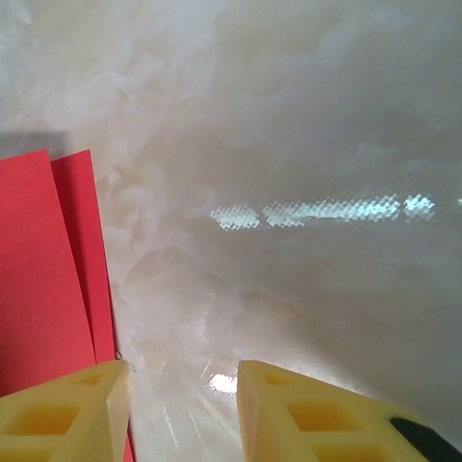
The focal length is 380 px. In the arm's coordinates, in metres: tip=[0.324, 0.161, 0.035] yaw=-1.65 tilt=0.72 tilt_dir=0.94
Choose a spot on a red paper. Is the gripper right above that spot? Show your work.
Red paper: pixel (1, 240)
Spot straight below the gripper: (236, 344)
Offset right in the image: about -0.098 m
Offset up in the image: about 0.027 m
Image right, in the arm's axes = (cos(yaw), sin(yaw)) = (cos(-1.65), sin(-1.65)) = (-0.079, -0.997)
Image up, in the arm's axes = (-sin(yaw), cos(yaw)) = (0.997, -0.079)
Move = offset right * image right + offset up * image up = -0.098 * (-0.079, -0.997) + 0.027 * (0.997, -0.079) = (0.035, 0.096) m
Goal = tip + move = (0.324, 0.161) + (0.035, 0.096) = (0.359, 0.257) m
Length of the move = sqrt(0.035^2 + 0.096^2) = 0.102 m
Lined up (within 0.02 m)? 0.102 >= 0.02, so no
